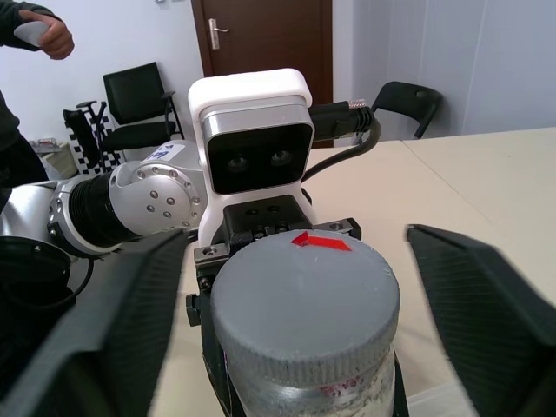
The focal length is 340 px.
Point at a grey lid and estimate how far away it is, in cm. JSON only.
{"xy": [306, 314], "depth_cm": 8.1}
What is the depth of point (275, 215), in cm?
15.8
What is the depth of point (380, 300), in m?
0.08
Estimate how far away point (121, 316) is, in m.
0.06
